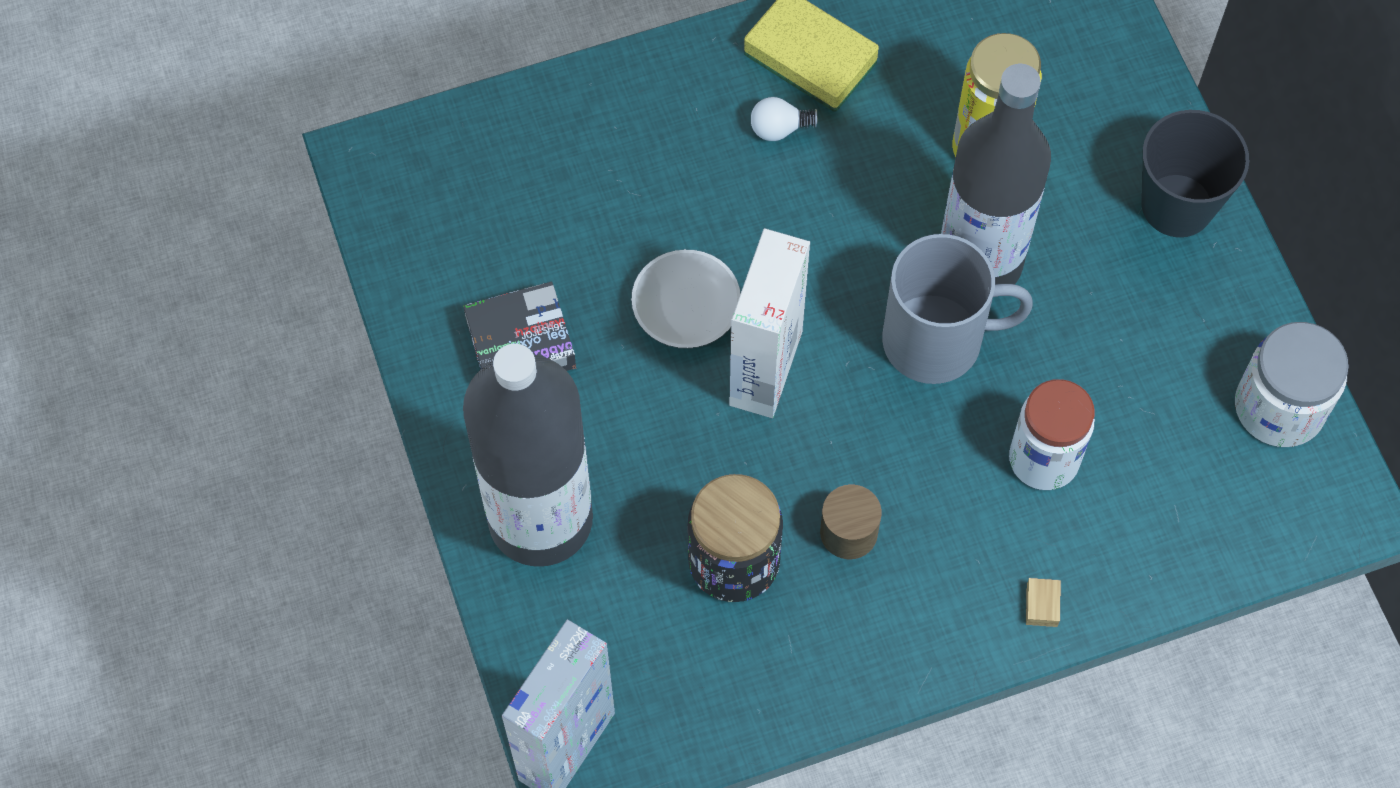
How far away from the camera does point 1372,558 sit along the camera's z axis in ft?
6.697

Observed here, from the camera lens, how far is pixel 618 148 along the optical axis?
7.217ft

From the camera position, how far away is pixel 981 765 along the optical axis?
104.84 inches

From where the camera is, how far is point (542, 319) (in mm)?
2099

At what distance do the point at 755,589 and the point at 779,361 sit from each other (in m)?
0.187

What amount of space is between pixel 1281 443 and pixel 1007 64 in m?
0.394

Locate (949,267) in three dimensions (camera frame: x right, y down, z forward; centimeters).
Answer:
(21.1, -10.7, 208.2)

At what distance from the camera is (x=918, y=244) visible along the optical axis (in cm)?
203.6

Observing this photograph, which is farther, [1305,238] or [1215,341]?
[1305,238]

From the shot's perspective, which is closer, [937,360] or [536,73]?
[937,360]

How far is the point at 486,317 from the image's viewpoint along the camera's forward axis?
2100 mm

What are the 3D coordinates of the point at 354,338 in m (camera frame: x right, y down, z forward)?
(-0.404, -0.065, 2.870)

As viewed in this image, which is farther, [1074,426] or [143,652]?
[143,652]

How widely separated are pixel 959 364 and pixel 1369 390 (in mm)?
692

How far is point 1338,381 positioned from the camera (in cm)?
200.1

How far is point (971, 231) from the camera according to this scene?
2038 millimetres

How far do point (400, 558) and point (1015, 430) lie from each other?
3.121ft
